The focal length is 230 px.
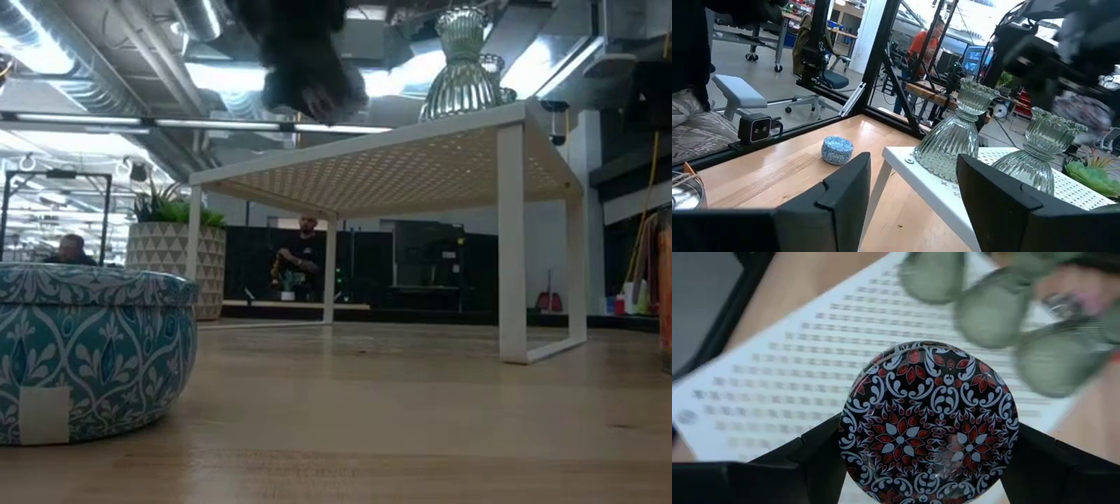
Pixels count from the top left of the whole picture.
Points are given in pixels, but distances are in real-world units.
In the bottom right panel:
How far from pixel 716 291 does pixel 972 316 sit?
41.6 cm

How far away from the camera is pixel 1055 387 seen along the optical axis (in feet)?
0.63

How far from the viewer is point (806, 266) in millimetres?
413

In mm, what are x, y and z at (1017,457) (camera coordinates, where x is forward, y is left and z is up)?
(79, -41, -27)

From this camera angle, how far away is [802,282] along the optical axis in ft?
1.31

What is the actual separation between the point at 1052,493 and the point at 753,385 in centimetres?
19.8

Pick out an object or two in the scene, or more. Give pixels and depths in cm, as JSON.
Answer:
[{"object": "purple holder", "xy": [927, 422], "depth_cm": 7.7}]

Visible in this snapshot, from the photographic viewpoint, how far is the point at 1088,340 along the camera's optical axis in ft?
0.57

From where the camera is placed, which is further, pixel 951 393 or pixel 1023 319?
pixel 1023 319

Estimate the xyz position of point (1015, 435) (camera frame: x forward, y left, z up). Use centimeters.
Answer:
(7.9, -4.1, -1.9)

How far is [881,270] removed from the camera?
0.746ft

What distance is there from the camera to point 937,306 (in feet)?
0.72

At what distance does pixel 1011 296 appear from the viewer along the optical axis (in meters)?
0.18

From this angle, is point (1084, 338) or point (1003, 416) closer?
point (1003, 416)

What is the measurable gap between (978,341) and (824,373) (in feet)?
0.46

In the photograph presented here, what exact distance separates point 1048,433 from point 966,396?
0.16m

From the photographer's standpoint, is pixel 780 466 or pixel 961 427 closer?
pixel 780 466

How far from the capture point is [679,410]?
6.59 inches
